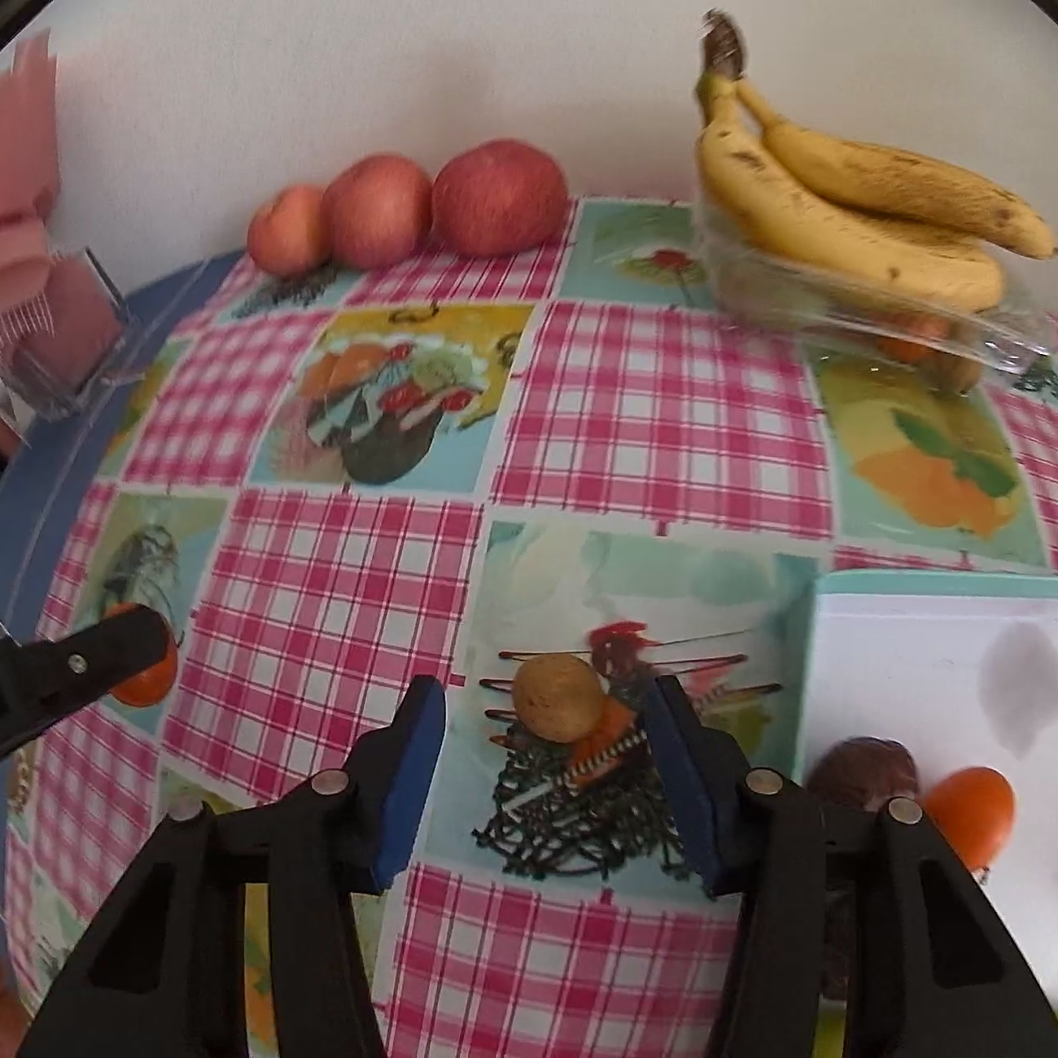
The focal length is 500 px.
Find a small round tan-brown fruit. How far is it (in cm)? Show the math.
Location: (558, 692)
Endpoints: (512, 698), (603, 698)
Apparent size = 603 - 512 = 91 px
Real size ≈ 2.5 cm
Distance = focal length · real size / apparent size = 500 · 2.5 / 91 = 13.7 cm
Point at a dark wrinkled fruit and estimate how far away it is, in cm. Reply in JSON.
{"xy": [861, 773], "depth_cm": 9.8}
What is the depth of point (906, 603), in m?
0.127
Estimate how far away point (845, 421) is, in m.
0.170
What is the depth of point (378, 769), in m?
0.079
